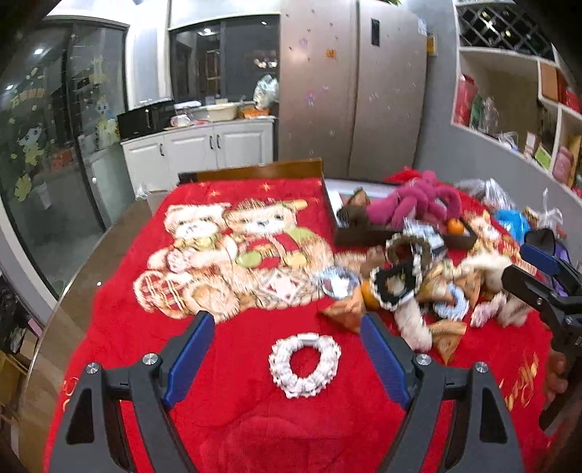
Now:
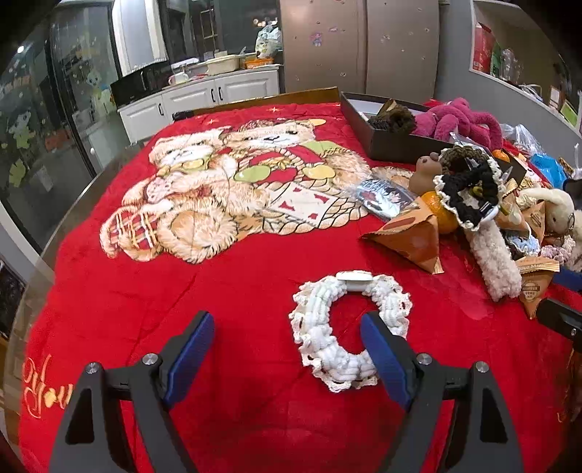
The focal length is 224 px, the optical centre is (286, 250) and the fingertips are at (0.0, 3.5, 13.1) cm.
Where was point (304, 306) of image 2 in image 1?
[276, 352]
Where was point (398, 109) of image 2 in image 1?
[356, 213]
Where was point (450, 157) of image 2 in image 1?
[397, 245]
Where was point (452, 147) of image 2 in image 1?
[401, 235]
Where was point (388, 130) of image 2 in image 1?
[348, 227]
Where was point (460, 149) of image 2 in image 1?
[406, 238]
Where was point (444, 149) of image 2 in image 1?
[395, 236]
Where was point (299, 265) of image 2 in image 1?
[277, 329]
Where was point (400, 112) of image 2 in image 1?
[358, 215]
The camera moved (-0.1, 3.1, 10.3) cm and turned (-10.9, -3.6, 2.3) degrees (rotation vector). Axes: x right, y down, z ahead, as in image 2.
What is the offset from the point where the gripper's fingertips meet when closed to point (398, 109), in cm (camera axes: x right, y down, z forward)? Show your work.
Same point in image 1: (356, 213)
Lens distortion: too large to triangulate
Depth by eye ≈ 17.6 cm
Right of the camera ≈ 11.6 cm
Down from the camera ≈ -14.6 cm
From the fingertips = (right, down, depth) - fingertips = (11.6, -14.6, 17.6) - (0.0, 3.5, 13.1) = (11.6, -18.1, 4.5) cm
Would closing now pinch that exact spot? no
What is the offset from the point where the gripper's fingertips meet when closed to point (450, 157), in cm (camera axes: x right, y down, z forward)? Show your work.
Same point in image 1: (397, 245)
Lens distortion: too large to triangulate
Depth by eye ≈ 18.7 cm
Right of the camera ≈ 18.7 cm
Down from the camera ≈ -10.6 cm
From the fingertips = (right, down, depth) - fingertips = (18.7, -10.6, 18.7) - (0.0, 3.5, 13.1) = (18.7, -14.1, 5.6) cm
Would closing now pinch that exact spot? no
